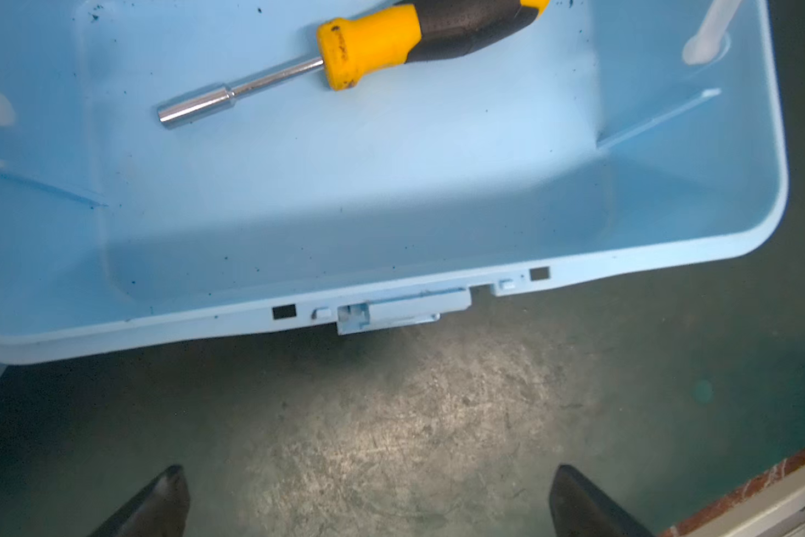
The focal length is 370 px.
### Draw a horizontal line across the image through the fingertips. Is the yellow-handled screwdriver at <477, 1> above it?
yes

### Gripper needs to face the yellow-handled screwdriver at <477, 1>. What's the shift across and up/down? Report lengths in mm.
right by 49; up by 121

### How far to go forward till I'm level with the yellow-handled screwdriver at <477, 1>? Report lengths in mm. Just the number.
141

